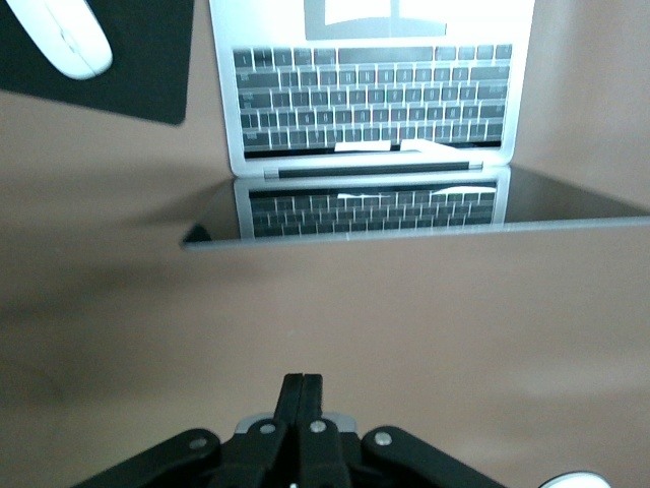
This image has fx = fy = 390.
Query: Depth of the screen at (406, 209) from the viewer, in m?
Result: I'd say 0.28 m.
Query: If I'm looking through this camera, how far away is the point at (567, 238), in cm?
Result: Roughly 47 cm.
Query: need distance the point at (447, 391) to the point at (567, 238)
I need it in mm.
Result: Just about 256 mm.
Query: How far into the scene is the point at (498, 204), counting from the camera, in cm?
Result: Its depth is about 29 cm.
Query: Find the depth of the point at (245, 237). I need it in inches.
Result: 9 in or so.
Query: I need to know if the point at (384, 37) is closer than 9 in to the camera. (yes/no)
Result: No
